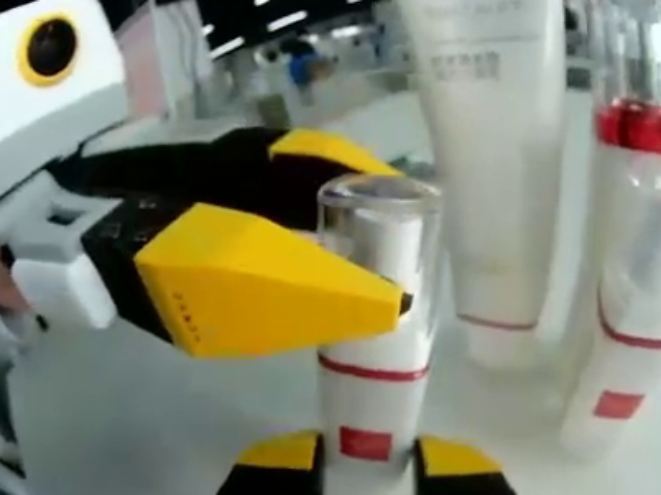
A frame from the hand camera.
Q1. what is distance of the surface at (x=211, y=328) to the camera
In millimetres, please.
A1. 64

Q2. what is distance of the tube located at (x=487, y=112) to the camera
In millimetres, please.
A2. 98

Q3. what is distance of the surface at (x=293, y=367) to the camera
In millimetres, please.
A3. 196

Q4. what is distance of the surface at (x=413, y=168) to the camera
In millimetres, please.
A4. 408

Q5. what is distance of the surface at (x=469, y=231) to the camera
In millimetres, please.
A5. 124

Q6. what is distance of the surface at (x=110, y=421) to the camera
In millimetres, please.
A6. 191

